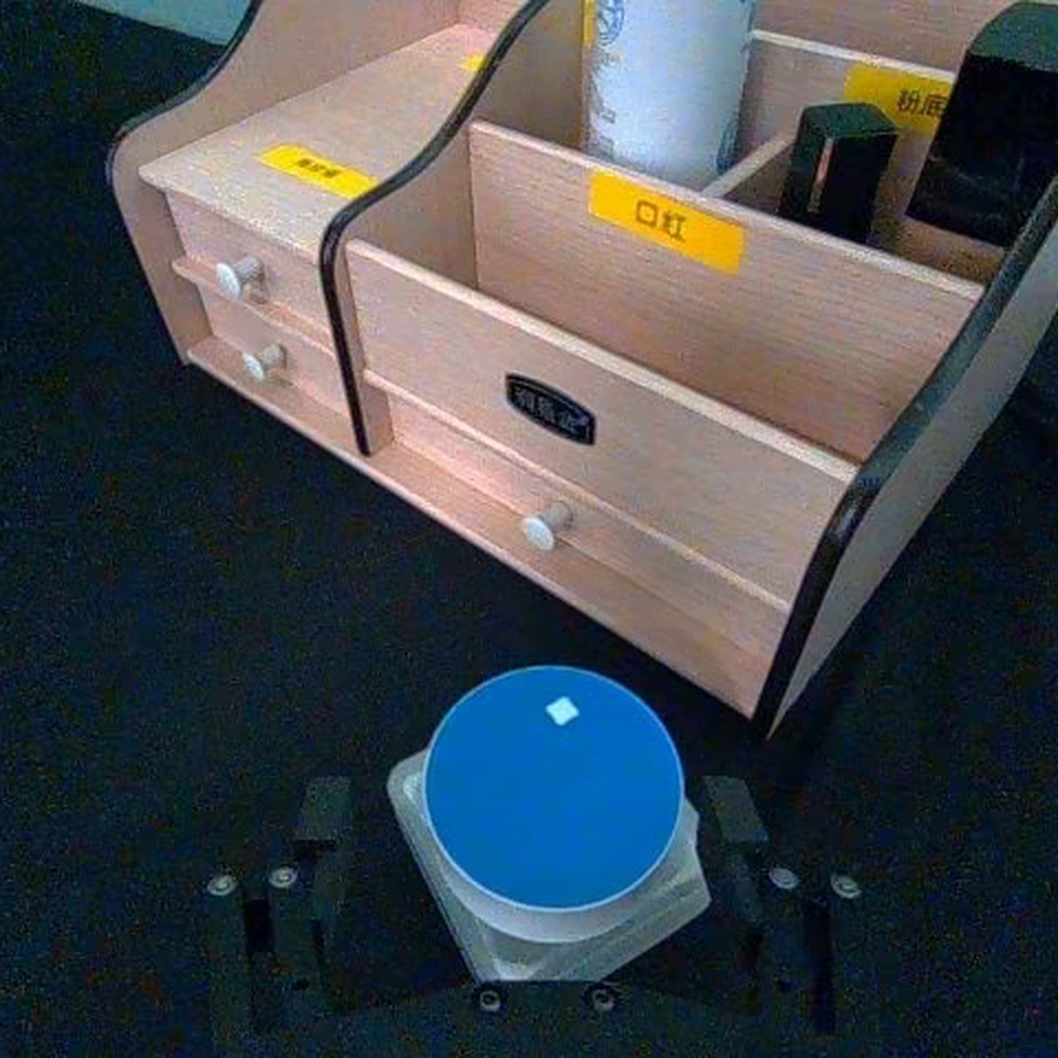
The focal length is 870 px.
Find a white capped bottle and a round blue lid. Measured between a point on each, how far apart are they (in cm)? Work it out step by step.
White capped bottle: at (668, 76), depth ≈ 23.4 cm
Round blue lid: at (556, 790), depth ≈ 17.6 cm
Offset in the image plane ≈ 17.9 cm
Depth offset = 23.4 - 17.6 = 5.8 cm
Distance = sqrt(offset in the image plane^2 + depth offset^2) = sqrt(17.9^2 + 5.8^2) = 18.8 cm
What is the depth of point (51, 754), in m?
0.251
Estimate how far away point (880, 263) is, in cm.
20.8
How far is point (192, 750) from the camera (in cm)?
24.9
